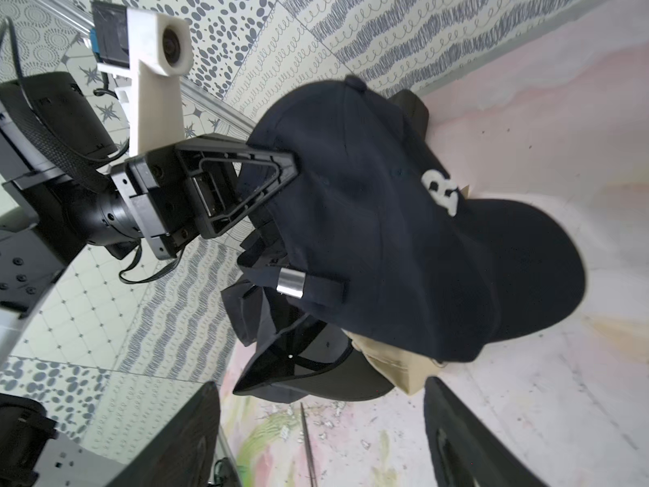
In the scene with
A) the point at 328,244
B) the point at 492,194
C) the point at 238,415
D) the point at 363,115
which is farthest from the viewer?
the point at 238,415

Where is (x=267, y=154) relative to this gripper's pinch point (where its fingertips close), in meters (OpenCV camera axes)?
(-0.037, -0.105, 0.085)

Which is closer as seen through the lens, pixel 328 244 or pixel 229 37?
pixel 328 244

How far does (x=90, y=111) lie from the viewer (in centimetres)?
20.9

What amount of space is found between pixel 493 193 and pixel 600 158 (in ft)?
0.290

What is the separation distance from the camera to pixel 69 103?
19.4 centimetres

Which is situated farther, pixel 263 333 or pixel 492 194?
pixel 263 333

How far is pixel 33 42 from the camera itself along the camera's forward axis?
558 millimetres

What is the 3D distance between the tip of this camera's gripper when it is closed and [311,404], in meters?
0.390

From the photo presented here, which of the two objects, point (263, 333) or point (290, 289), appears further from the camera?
point (263, 333)

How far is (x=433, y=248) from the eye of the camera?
0.530 ft

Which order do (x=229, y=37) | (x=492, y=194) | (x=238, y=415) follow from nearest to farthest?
(x=492, y=194), (x=229, y=37), (x=238, y=415)

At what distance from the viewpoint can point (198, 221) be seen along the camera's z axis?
19.8cm

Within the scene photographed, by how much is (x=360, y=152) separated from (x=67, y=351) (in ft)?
2.568

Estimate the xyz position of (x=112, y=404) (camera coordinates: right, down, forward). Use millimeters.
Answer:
(-507, 357, 642)

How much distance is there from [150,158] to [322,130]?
0.106 metres

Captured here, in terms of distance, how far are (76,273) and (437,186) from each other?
2.522ft

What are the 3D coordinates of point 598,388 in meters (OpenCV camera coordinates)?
(0.199, 0.099, 0.205)

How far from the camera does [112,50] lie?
0.162 metres

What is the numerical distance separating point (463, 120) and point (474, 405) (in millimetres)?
332

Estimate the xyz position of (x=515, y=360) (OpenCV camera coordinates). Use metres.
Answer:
(0.170, 0.096, 0.249)

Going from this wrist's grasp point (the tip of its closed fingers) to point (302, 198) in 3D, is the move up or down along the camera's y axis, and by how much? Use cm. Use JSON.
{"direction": "up", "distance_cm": 7.8}

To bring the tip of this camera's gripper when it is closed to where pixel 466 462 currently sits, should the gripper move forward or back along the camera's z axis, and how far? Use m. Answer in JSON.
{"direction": "back", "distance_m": 0.025}

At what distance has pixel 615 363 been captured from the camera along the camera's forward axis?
0.665 feet

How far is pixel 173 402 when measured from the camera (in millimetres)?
716

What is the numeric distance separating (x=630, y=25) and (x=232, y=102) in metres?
0.752

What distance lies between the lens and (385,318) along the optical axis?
0.577 ft
